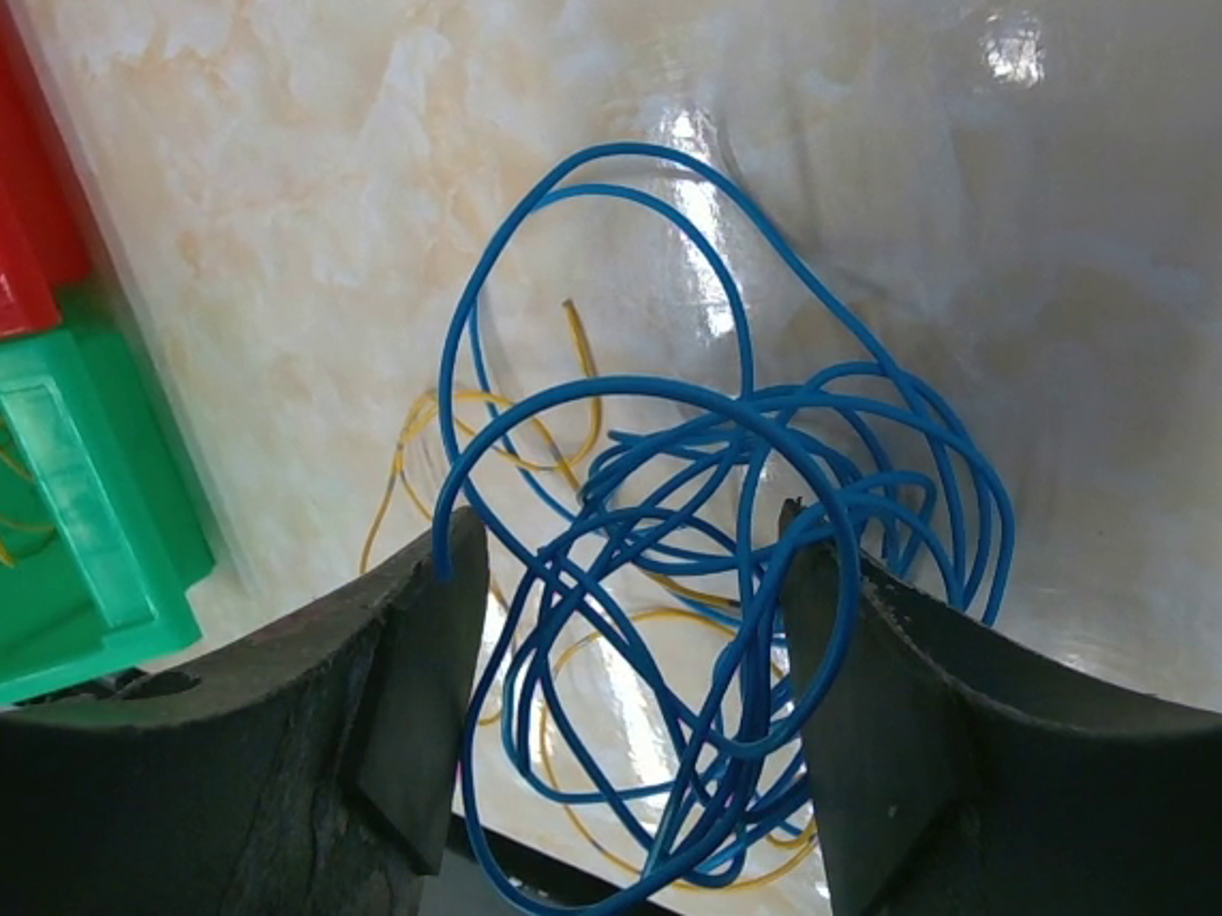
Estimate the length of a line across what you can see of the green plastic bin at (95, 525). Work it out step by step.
Real span ≈ 13.0 cm
Edges: (92, 304), (92, 677)
Span in pixels = 677 - 304 = 373 px
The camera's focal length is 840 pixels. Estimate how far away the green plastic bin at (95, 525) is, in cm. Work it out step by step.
Depth = focal length · real span / span in pixels = 840 · 13.0 / 373 = 29.3 cm
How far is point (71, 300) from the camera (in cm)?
27.3
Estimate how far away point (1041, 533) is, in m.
0.13
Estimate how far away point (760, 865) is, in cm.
21.1
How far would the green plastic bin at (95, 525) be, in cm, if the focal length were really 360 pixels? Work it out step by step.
Depth = focal length · real span / span in pixels = 360 · 13.0 / 373 = 12.5 cm
